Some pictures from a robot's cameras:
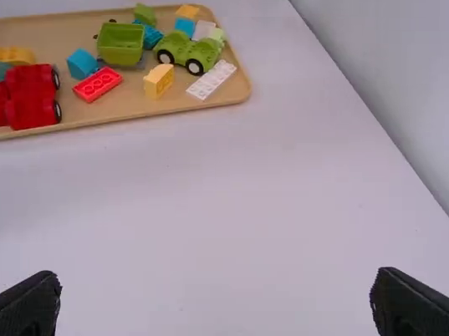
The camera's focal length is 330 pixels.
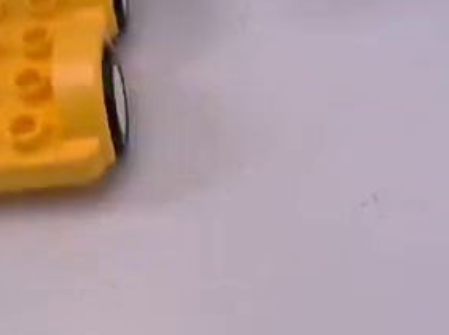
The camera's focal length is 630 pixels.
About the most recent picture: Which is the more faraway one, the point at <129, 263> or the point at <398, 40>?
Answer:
That's the point at <398, 40>.
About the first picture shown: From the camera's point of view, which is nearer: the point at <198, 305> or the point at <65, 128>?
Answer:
Going with the point at <198, 305>.
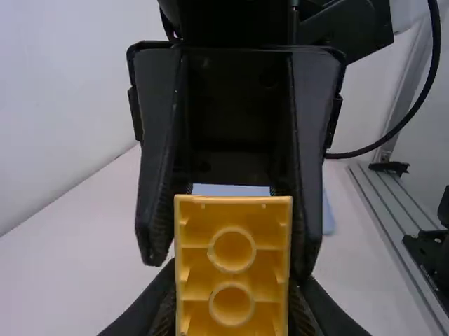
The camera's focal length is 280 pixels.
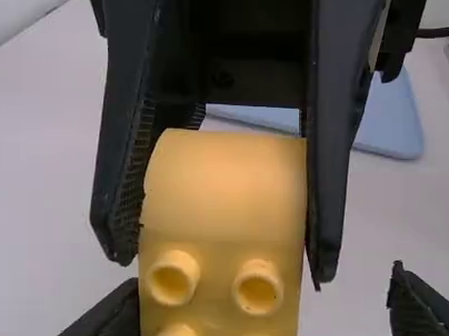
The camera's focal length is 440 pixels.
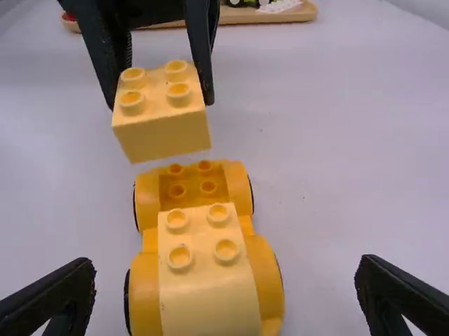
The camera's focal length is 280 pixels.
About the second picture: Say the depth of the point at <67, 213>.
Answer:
Somewhere near 15.9 centimeters.
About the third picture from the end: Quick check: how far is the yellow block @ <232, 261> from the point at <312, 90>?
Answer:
Somewhere around 6.3 centimeters.
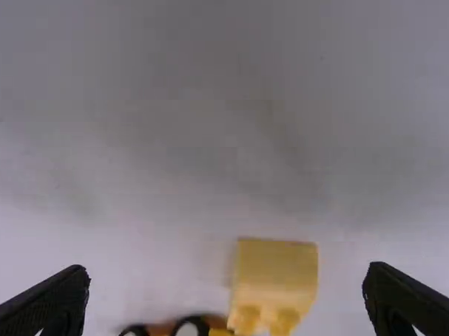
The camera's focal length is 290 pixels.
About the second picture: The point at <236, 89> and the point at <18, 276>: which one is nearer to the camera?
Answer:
The point at <18, 276> is nearer.
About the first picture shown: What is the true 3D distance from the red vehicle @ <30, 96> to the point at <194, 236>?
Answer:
It's about 27.2 centimeters.
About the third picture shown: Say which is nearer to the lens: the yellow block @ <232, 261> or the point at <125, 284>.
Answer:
Looks like the yellow block @ <232, 261>.
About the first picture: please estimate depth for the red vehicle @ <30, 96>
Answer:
Its depth is about 40.4 centimeters.
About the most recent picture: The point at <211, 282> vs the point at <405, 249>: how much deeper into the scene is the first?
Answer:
2.9 centimeters.
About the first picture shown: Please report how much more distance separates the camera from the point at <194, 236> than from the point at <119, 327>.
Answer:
The gap is 6.1 centimeters.
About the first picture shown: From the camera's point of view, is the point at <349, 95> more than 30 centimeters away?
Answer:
Yes.
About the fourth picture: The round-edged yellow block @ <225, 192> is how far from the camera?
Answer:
Roughly 7.9 centimeters.
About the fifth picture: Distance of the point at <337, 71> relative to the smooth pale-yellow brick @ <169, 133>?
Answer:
Best guess: 26.5 centimeters.
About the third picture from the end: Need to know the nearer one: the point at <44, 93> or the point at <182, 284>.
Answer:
the point at <182, 284>
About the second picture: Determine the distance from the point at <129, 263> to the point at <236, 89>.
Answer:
Best guess: 6.2 centimeters.
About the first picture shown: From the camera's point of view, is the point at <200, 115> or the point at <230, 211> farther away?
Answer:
The point at <200, 115> is the farther one.
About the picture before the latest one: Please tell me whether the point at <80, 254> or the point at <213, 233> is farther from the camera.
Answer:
The point at <80, 254> is more distant.
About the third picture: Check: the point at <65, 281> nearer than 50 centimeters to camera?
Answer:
Yes.
